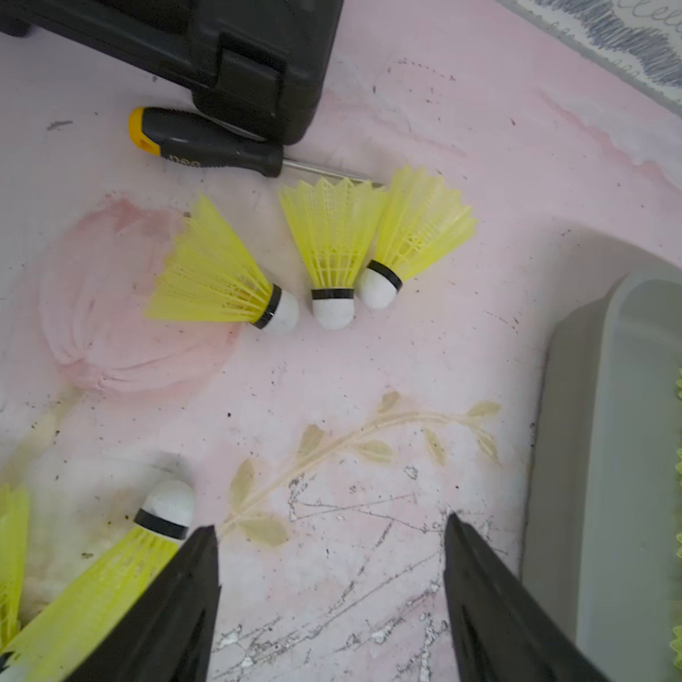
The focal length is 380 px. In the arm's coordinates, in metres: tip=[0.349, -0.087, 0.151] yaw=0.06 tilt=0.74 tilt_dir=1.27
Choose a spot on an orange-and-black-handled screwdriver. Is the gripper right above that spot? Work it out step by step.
Orange-and-black-handled screwdriver: pixel (208, 147)
Going straight down, the gripper lands at: (259, 476)
Gap right in the picture ≈ -0.040 m
Gap up in the picture ≈ 0.175 m
Picture right, in the arm's axes = (cos(yaw), sin(yaw)) = (cos(0.06), sin(0.06)) = (0.998, 0.060)
Picture up, in the arm's axes = (-sin(yaw), cos(yaw)) = (-0.060, 0.998)
Move = gap right × picture right + gap up × picture up = -0.040 × (0.998, 0.060) + 0.175 × (-0.060, 0.998) = (-0.050, 0.172) m
New position = tip + move = (0.349, -0.087) + (-0.050, 0.172) = (0.299, 0.085) m
Distance to move = √((-0.050)² + 0.172²) = 0.179 m
Lined up (within 0.02 m)? 0.179 ≥ 0.02, so no
